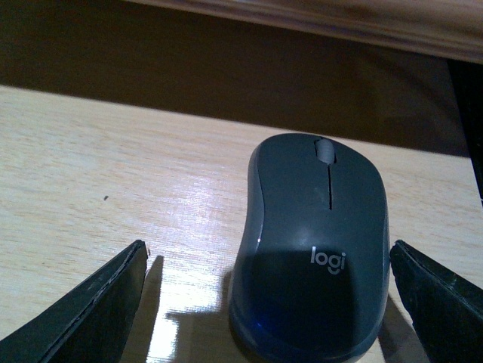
For alignment with the mouse at [309, 249], would you move the gripper left or right? Tell me briefly.
Answer: Horizontally, the mouse at [309, 249] is offset from the gripper to the right.
how far away is the mouse at [309, 249] from the camera in this shot
Answer in meters. Tell me briefly.
Answer: In camera coordinates, the mouse at [309, 249] has a depth of 0.097 m.
